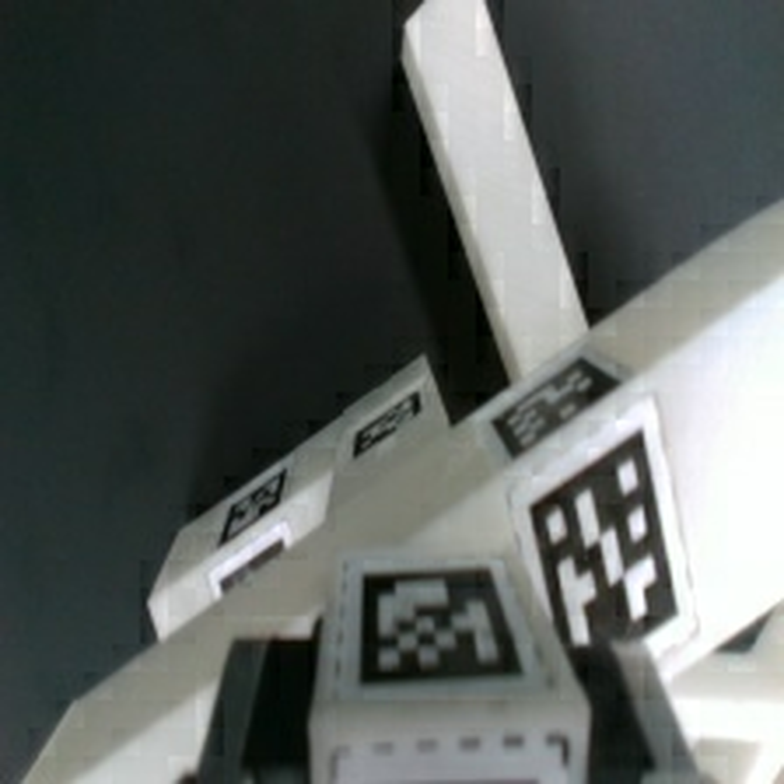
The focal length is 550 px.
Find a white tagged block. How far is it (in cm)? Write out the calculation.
Pixel: (453, 61)
Endpoints: (451, 197), (537, 169)
Apparent span = sqrt((537 - 451)**2 + (197 - 169)**2) = 90 px
Physical span ~ 2.4 cm
Distance = focal length * physical span / apparent span = 550 * 2.4 / 90 = 14.7 cm
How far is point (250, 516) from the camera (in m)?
0.168
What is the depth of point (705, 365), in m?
0.093
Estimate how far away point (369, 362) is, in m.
0.188
